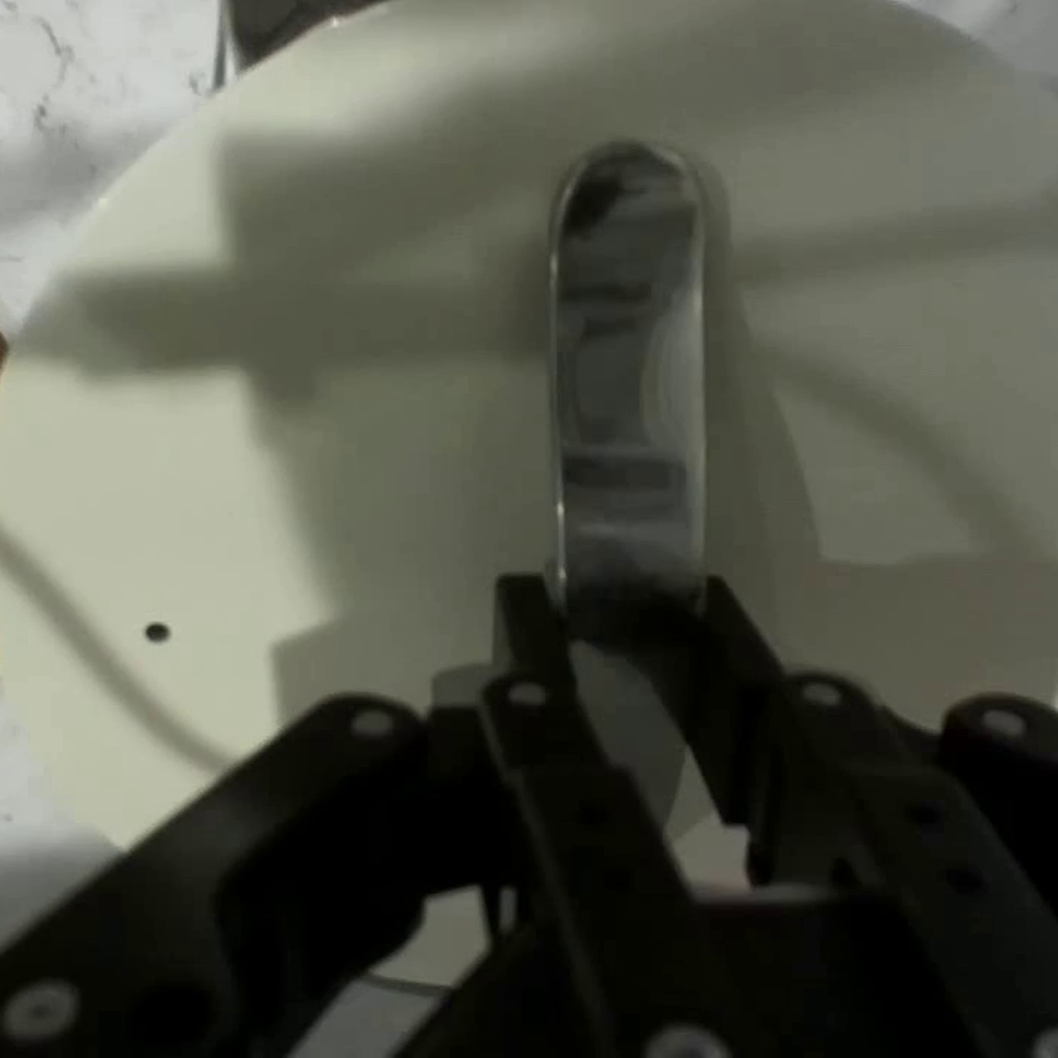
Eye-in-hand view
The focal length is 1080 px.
### Looking at this picture, how long is the shiny metal handle near (629, 210)?
About 6.3 centimeters.

### Estimate the distance between the camera and the shiny metal handle near (629, 210).
About 14.5 centimeters.

### Find the true width of the shiny metal handle near (629, 210).
About 2.1 centimeters.

